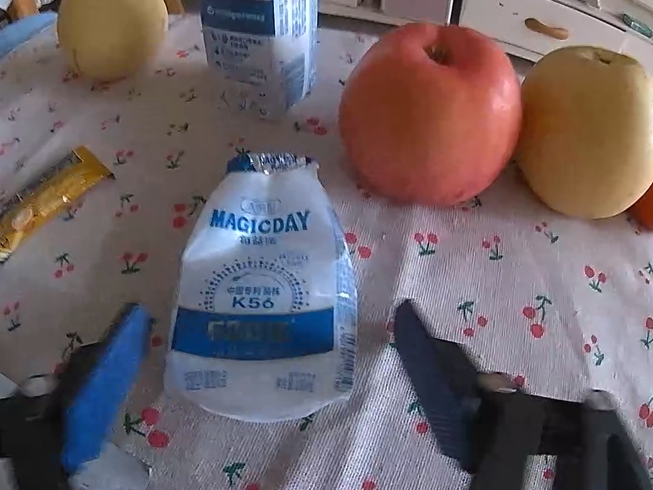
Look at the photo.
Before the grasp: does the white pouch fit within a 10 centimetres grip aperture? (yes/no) Yes
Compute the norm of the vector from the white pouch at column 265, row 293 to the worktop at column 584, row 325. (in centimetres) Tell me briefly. My estimate is 12.9 centimetres.
